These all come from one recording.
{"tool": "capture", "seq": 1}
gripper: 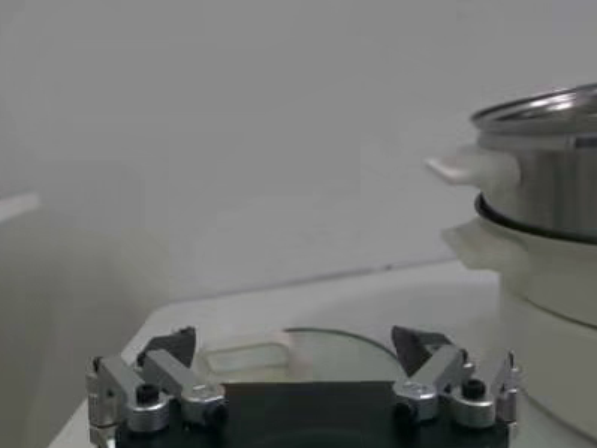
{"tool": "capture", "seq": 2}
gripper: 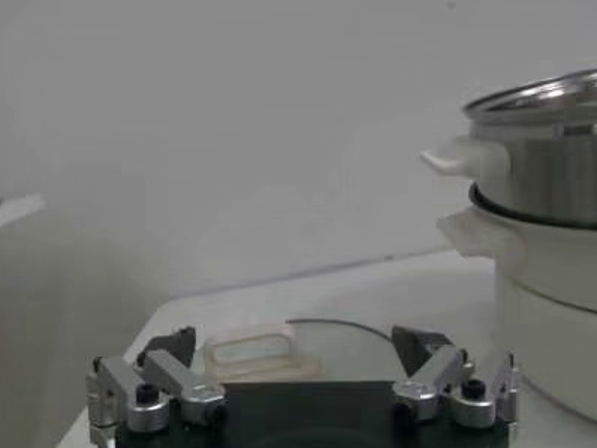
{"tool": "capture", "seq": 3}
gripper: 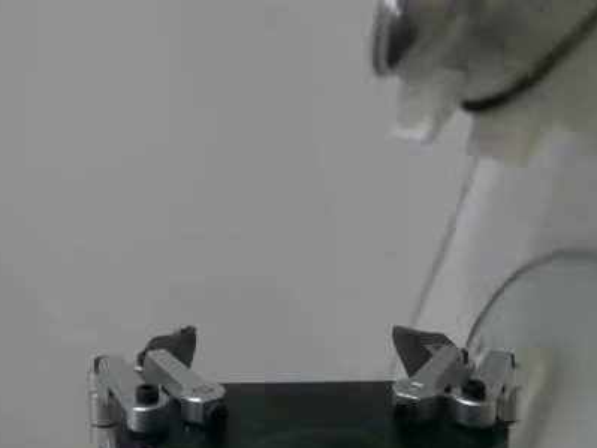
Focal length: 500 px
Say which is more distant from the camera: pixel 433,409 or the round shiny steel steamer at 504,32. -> The round shiny steel steamer at 504,32.
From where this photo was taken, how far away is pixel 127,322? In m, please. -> Around 0.693 metres.
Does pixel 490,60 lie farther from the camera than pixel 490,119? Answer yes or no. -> No.
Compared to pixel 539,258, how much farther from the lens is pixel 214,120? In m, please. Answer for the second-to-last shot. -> Around 0.365 metres.
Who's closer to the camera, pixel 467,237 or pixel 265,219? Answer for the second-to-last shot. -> Pixel 467,237.
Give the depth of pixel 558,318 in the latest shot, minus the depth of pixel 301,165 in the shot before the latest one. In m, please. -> -0.284 metres.
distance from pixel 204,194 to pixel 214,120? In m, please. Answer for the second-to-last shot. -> Around 0.109 metres.
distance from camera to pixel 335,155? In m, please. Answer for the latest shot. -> Around 0.666 metres.
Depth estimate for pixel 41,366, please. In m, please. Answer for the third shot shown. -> Around 0.697 metres.
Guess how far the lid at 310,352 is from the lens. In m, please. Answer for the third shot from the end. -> Around 0.520 metres.
